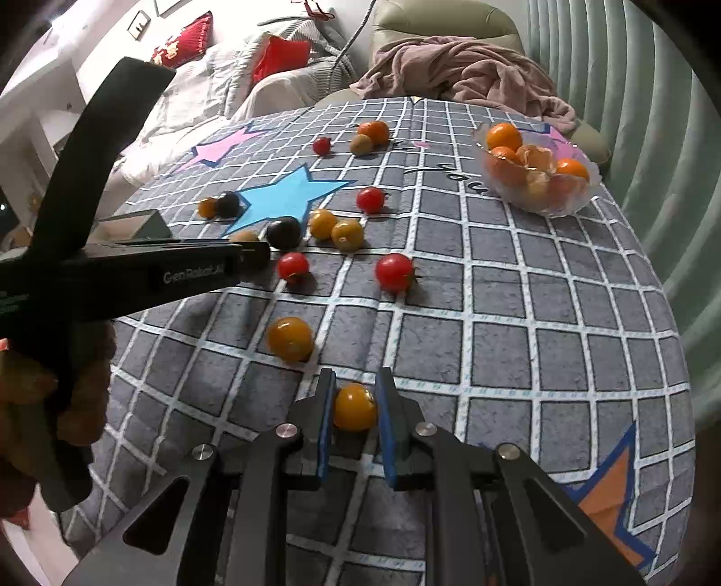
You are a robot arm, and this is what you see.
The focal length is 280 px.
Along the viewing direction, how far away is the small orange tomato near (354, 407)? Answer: 10.4 cm
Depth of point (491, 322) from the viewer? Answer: 14.0 cm
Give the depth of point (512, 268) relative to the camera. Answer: 16.0 cm
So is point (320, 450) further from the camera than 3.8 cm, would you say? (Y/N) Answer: Y
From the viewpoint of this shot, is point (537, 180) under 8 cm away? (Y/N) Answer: N
